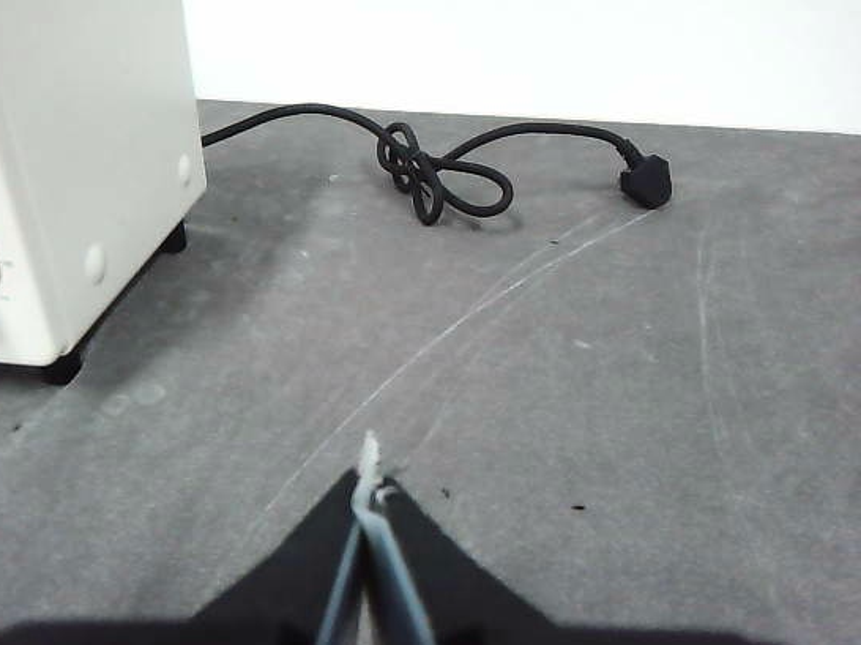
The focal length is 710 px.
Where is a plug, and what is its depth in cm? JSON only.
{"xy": [645, 182], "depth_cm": 51.6}
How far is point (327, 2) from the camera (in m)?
0.688
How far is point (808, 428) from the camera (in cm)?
32.5
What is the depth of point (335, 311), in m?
0.405
